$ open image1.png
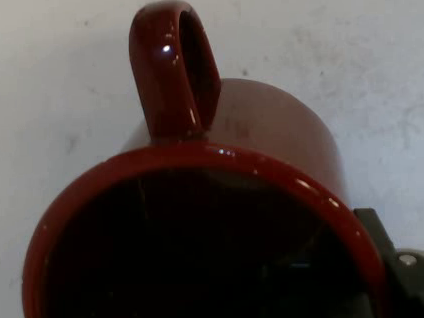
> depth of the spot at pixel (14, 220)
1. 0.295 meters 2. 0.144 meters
1
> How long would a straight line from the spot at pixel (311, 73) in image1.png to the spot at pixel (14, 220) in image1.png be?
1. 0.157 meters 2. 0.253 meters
1
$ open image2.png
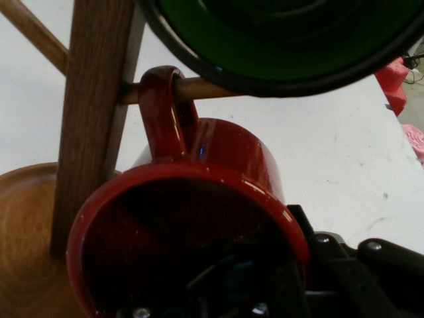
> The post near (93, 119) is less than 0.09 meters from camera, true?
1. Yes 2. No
2
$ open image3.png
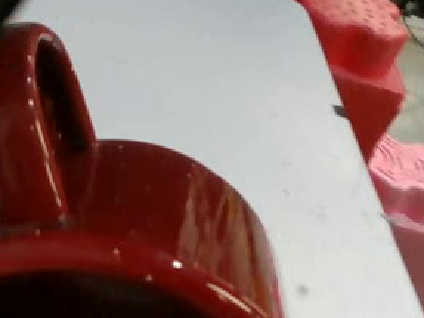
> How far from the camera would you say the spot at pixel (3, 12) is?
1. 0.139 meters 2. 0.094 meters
1
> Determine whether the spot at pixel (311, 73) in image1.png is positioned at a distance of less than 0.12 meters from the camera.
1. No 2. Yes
1
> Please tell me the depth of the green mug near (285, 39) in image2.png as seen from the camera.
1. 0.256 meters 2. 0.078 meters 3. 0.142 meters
3
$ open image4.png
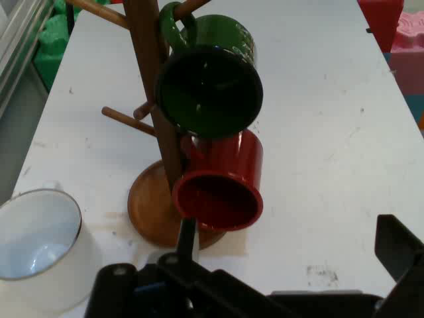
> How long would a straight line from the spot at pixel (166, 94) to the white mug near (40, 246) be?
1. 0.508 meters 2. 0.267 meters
2
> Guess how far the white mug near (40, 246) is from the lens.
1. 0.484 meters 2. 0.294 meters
1
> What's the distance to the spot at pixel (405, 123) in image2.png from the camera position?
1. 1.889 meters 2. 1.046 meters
1
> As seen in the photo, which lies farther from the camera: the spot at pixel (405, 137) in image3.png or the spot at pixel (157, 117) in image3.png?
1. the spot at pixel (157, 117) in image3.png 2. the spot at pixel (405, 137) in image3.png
2
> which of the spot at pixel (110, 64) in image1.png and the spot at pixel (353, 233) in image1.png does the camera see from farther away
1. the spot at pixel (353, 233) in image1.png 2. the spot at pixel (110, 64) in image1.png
2
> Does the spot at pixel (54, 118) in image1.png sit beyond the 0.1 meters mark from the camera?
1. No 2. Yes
2
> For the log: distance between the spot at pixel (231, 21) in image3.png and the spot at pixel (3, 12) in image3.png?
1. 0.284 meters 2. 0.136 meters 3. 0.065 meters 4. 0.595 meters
4
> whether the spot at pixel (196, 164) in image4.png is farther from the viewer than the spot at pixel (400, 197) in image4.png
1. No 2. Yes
1
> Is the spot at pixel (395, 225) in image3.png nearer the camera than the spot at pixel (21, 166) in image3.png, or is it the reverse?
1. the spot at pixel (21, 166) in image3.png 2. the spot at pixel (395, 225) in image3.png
1
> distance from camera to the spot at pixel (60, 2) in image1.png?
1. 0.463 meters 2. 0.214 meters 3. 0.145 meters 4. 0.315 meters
4
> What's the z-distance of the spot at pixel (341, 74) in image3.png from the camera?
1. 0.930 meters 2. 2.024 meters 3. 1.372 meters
1
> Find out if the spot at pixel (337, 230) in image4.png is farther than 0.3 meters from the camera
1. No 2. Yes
2
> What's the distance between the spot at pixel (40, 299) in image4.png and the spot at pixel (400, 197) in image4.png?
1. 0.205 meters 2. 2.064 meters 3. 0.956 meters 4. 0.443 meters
4
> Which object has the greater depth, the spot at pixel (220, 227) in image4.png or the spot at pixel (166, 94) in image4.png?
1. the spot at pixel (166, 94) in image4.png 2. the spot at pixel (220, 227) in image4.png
2
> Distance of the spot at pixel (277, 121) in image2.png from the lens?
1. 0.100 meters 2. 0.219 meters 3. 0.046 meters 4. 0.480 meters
4
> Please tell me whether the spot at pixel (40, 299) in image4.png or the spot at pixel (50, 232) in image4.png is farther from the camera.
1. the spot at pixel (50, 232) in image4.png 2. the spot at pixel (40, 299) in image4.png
1
